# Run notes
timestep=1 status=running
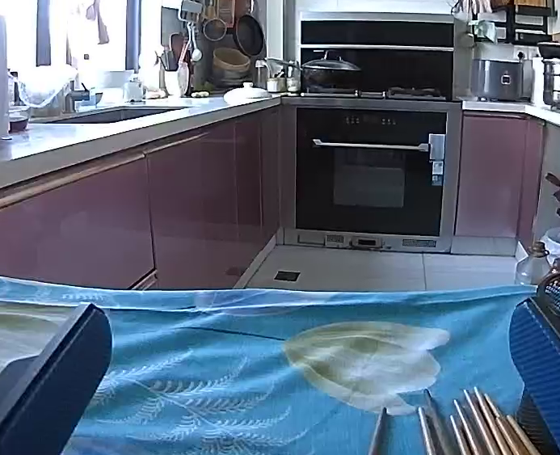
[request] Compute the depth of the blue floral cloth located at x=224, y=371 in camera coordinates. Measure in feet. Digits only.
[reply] 1.2
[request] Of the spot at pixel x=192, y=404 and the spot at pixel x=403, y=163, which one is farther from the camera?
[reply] spot at pixel x=403, y=163
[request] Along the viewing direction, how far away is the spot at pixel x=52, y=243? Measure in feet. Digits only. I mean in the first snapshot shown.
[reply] 2.8
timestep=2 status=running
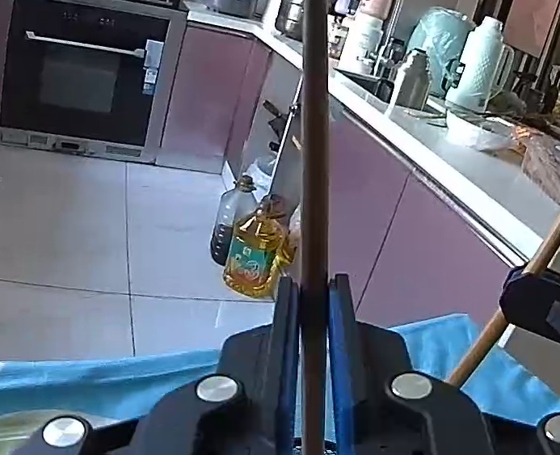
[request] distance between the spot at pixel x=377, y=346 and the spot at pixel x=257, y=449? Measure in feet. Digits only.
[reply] 0.1
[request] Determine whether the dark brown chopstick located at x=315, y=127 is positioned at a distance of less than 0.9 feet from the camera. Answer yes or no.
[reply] Yes
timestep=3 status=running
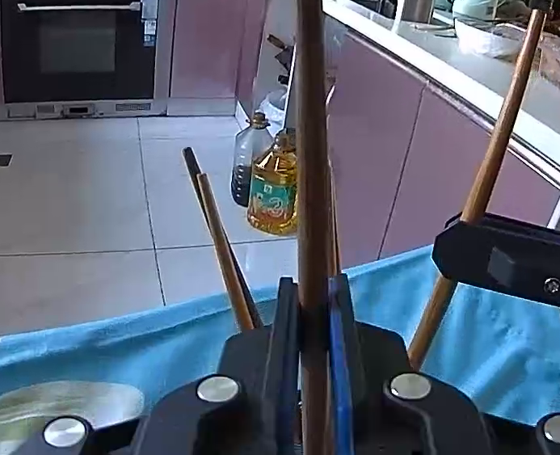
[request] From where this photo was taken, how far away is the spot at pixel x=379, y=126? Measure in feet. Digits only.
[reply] 3.8
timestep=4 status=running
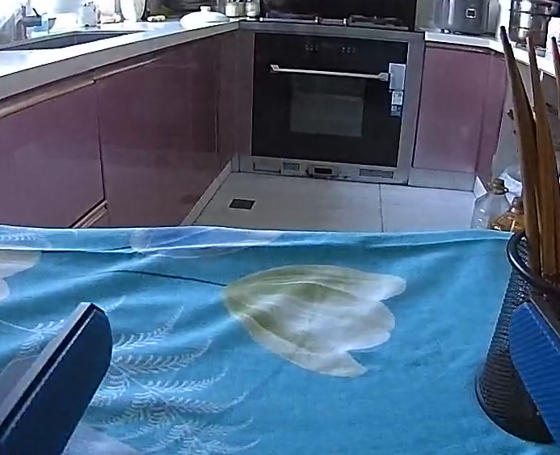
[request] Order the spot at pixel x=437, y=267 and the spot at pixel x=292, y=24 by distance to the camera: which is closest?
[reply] spot at pixel x=437, y=267
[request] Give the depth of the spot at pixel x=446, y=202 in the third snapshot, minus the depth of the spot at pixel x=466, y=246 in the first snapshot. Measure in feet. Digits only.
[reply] -5.1
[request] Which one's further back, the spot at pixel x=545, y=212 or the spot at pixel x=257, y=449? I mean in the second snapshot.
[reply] spot at pixel x=545, y=212
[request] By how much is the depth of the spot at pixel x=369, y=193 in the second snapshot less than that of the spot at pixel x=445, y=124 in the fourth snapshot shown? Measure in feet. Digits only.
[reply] 3.8
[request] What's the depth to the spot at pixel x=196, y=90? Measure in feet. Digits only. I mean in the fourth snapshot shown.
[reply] 6.1
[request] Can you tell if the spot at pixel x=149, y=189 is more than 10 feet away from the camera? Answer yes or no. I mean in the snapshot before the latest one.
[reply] No
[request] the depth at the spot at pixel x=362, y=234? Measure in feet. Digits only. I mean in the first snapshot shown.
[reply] 8.5
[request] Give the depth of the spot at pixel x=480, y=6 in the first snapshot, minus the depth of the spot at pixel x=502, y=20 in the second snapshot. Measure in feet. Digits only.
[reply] -2.4
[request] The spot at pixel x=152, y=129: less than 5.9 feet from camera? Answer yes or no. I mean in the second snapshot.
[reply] No
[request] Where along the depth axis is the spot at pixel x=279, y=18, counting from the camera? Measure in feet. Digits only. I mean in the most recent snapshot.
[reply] 7.9
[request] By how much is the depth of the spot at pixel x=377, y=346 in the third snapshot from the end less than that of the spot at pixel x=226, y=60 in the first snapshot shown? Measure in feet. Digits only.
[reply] 8.9
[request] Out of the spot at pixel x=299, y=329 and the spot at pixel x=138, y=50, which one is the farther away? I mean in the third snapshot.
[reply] spot at pixel x=138, y=50
